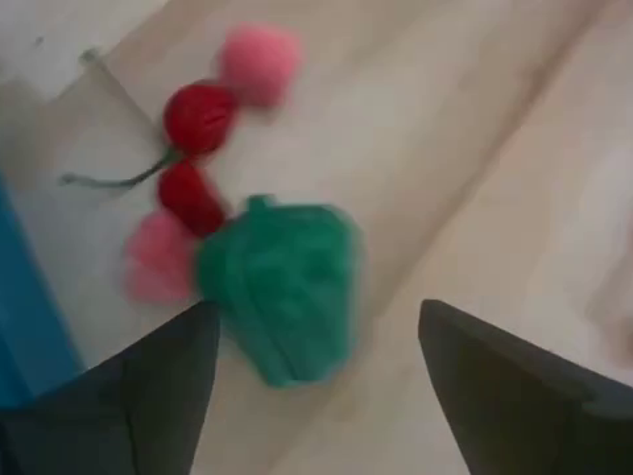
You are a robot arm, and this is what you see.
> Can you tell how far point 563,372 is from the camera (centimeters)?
Approximately 7.1 cm.
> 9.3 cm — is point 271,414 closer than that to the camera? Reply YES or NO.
NO.
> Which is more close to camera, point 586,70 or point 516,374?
I'd say point 516,374.
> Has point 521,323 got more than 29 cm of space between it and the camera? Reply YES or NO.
NO.
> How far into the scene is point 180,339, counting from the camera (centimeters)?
7.8 cm from the camera.
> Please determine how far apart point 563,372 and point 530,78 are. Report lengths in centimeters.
Approximately 17.3 cm.
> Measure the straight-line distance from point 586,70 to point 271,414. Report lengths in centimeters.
21.3 cm or so.
